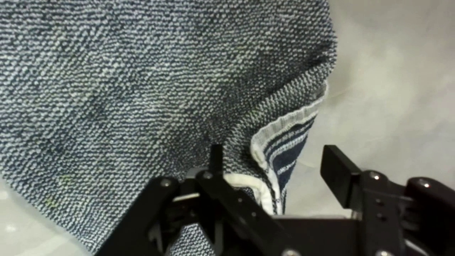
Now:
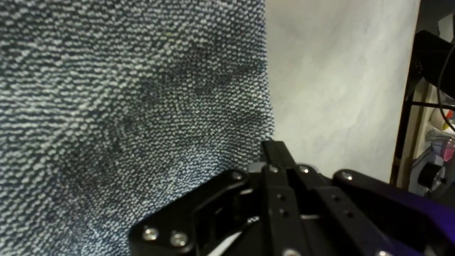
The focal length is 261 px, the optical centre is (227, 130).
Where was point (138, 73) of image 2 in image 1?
[218, 80]
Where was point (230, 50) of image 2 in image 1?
[295, 53]
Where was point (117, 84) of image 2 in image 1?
[204, 89]
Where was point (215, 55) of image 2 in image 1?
[281, 59]
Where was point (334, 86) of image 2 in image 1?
[430, 76]
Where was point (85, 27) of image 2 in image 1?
[184, 52]
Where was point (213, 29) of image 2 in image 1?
[277, 38]
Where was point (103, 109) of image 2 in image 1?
[195, 107]
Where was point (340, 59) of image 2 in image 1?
[436, 45]
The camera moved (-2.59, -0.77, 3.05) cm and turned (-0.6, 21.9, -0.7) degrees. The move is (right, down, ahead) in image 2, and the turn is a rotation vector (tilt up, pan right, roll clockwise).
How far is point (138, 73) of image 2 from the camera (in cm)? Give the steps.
In image 1: (218, 80)
Lens distortion: small
Without the rotation = (218, 80) rotated by (0.6, -21.9, 0.7) degrees = (112, 72)
Parallax in x = 112 - 138 = -26 px
Pixels from centre = 112 - 227 = -115 px
Depth = (focal length × move right - pixels from centre × move ahead) / parallax = (261 × (-2.59) - (-115) × 3.05) / (-26) = (-675.99 - (-350.75)) / (-26) = -325.24 / (-26) = 12.5 cm
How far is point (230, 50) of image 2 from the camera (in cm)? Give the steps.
In image 1: (295, 53)
Lens distortion: small
Without the rotation = (295, 53) rotated by (0.6, -21.9, 0.7) degrees = (195, 52)
Parallax in x = 195 - 230 = -35 px
Pixels from centre = 195 - 227 = -32 px
Depth = (focal length × move right - pixels from centre × move ahead) / parallax = (261 × (-2.59) - (-32) × 3.05) / (-35) = (-675.99 - (-97.6)) / (-35) = -578.39 / (-35) = 16.5 cm
